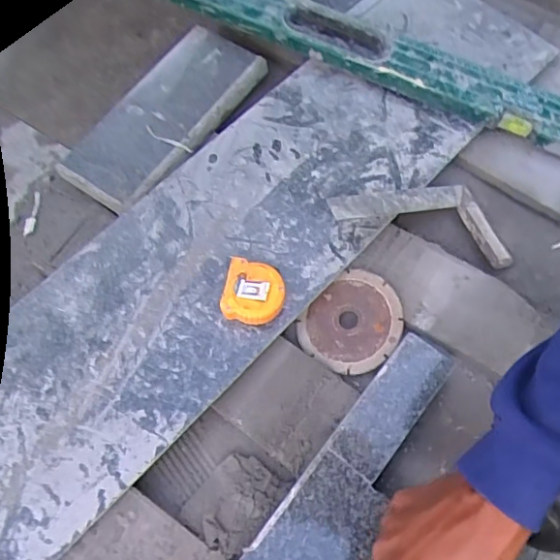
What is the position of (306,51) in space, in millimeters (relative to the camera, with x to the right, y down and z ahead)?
(30, -257, 618)

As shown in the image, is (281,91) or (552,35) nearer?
(281,91)

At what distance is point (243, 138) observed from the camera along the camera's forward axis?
23.86 inches

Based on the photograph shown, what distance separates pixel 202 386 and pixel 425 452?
22.0 cm

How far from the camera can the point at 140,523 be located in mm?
482

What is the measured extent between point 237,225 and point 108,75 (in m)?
1.131

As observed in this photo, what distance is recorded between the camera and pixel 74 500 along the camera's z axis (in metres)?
0.474

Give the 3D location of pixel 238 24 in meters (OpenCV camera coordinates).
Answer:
(-0.046, -0.288, 0.621)

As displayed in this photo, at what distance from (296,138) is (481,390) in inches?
12.98

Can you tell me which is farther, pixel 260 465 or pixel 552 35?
pixel 552 35

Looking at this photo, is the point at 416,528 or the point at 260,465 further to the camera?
the point at 260,465

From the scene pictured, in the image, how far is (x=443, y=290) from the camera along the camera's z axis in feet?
1.852

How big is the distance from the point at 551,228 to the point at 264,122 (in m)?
0.340

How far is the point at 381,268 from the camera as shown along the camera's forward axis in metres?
0.570

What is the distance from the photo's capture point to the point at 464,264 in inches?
22.71

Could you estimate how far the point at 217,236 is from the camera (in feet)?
1.857

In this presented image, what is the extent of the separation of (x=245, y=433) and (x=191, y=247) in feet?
0.631

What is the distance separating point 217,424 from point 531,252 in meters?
0.380

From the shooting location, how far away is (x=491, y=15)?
0.692 metres

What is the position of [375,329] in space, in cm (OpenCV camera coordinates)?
(9.5, 5.0, 54.7)

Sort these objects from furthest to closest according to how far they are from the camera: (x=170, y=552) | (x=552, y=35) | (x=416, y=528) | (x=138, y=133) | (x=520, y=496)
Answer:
(x=552, y=35) → (x=138, y=133) → (x=170, y=552) → (x=416, y=528) → (x=520, y=496)

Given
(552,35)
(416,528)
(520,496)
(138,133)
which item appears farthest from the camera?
(552,35)

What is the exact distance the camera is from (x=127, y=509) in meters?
0.488
